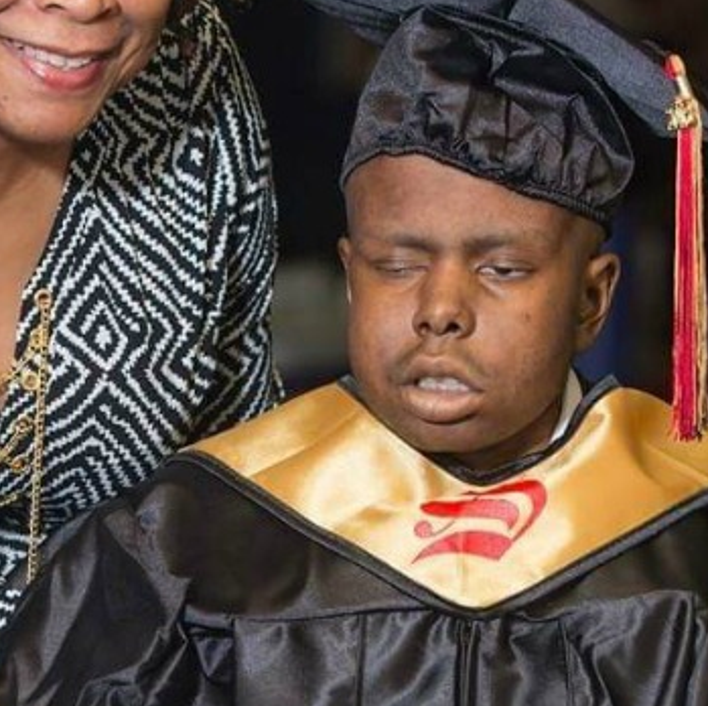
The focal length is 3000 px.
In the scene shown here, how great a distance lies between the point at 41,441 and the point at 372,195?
376 millimetres

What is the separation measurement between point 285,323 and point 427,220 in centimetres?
339

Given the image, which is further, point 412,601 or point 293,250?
point 293,250

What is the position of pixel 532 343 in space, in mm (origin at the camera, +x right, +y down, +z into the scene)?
(144, -7, 2433)

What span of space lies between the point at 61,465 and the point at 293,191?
7.27 m

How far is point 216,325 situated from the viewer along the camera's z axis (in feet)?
8.84

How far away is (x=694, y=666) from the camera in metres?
2.38

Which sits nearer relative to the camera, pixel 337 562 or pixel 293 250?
pixel 337 562

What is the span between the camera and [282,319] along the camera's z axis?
226 inches

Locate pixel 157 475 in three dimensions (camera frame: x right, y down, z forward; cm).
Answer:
(-17, 10, 256)

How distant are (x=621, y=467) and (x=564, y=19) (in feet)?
1.22

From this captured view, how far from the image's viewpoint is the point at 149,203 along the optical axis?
264 cm

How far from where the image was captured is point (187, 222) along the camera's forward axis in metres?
2.65

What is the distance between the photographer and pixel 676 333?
2.52 meters

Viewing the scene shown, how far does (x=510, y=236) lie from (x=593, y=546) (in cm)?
26

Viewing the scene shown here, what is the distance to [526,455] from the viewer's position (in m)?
2.52

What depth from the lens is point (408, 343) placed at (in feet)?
7.97

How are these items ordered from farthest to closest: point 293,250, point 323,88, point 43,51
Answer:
point 323,88
point 293,250
point 43,51

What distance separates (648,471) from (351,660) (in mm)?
294

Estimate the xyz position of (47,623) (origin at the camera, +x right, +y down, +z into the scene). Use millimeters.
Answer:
(-255, 225, 2489)

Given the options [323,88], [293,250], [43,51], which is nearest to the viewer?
[43,51]

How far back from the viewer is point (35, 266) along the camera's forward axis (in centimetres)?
259
